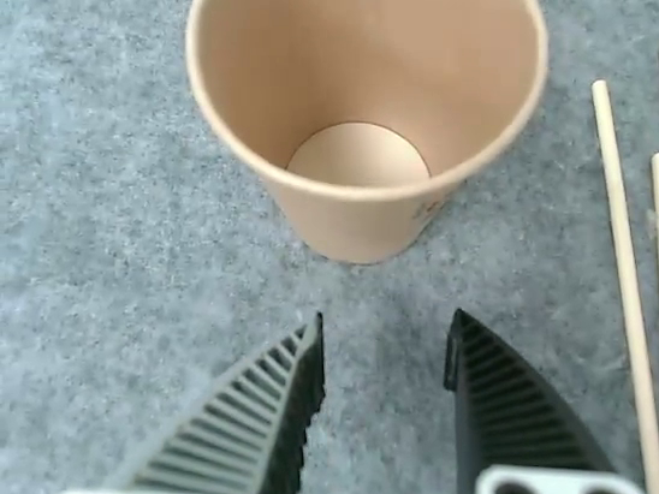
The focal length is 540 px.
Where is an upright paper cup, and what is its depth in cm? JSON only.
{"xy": [360, 107], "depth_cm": 19.1}
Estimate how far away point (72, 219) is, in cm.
18.8
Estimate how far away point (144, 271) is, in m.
0.184
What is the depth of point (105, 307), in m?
0.181
